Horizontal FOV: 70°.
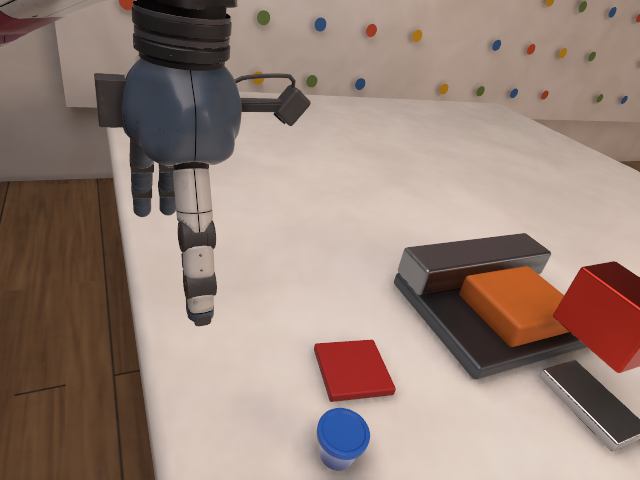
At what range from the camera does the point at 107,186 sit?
251.9cm

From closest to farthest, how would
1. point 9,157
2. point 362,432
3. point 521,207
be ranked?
point 362,432 < point 521,207 < point 9,157

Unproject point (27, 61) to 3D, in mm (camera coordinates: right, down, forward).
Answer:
(-1379, -842, 2140)

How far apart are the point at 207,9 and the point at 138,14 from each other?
0.130ft

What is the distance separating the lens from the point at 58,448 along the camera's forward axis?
1.283 meters

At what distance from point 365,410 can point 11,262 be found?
184.2 cm

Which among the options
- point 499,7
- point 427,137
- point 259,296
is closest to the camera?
point 259,296

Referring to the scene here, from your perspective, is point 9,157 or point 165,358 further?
point 9,157

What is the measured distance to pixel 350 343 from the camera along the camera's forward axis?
2.351 ft

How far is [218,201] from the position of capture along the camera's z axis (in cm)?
104.9

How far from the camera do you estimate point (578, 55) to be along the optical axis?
3369 millimetres

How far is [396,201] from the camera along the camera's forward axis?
120.2cm

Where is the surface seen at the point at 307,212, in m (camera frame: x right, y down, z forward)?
(-0.030, -0.065, 1.074)

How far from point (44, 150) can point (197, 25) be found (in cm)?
255.1

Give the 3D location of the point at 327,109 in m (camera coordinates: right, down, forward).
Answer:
(0.030, -0.514, 1.786)

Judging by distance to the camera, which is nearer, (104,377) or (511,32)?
(104,377)

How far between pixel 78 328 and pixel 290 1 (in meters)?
1.852

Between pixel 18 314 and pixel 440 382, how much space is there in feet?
5.279

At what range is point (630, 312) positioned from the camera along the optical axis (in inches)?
23.62

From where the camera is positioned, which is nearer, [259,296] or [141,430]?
[259,296]

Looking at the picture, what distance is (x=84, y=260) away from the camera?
6.463 ft

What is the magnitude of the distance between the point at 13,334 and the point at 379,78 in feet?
7.572

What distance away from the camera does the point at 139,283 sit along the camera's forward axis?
77.5 cm
